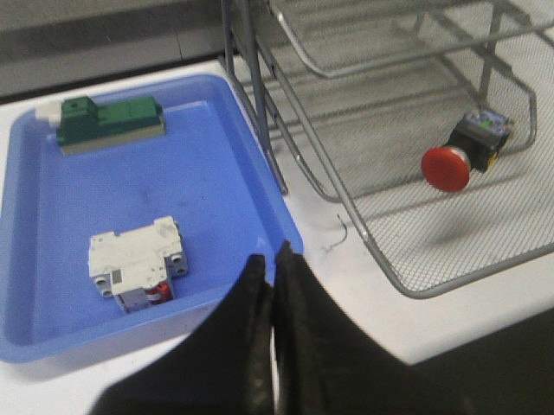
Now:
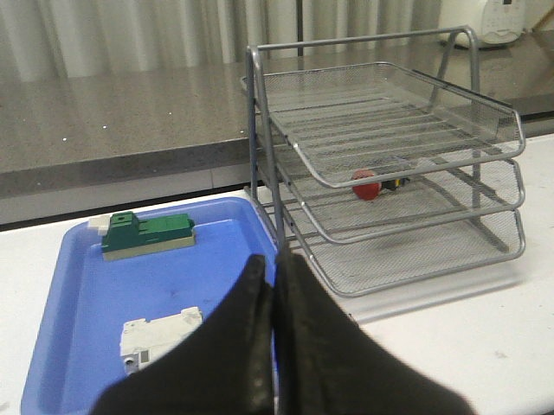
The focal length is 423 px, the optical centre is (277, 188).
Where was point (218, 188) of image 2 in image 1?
[187, 60]
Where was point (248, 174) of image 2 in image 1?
[221, 39]
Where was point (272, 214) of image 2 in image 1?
[251, 95]
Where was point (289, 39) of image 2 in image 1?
out of view
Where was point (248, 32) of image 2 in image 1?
out of view
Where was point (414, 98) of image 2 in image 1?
out of view
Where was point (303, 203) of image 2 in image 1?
[289, 98]
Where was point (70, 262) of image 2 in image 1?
[22, 160]
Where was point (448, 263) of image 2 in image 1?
hidden
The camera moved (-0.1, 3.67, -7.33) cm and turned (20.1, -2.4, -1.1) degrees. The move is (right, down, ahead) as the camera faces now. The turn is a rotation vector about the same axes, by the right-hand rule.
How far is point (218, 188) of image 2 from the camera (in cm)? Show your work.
Match in image 1: (187, 60)
Lens distortion: small
Corrected for the turn = (187, 60) rotated by (-20.1, 2.4, 1.1) degrees = (210, 211)
Shift in y = 211 − 188 = 23 px
Pixels from centre = 211 − 188 = 23 px
Depth = (focal length × move down − pixels from centre × move ahead) / shift = (423 × 3.67 − 23 × (-7.33)) / 23 = (1552.41 − (-168.59)) / 23 = 1721 / 23 = 74.8 cm
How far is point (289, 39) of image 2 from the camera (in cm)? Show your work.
Match in image 1: out of view, so can't triangulate
Depth by eye ≈ 132.6 cm
